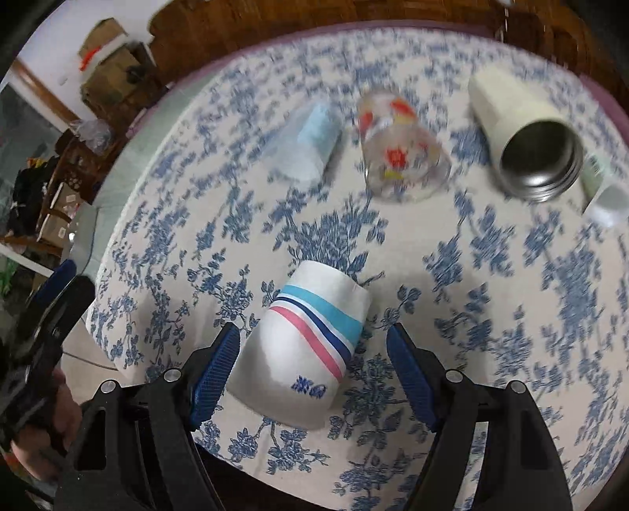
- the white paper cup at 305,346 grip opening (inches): 2
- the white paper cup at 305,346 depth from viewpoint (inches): 5
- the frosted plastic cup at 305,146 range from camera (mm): 179
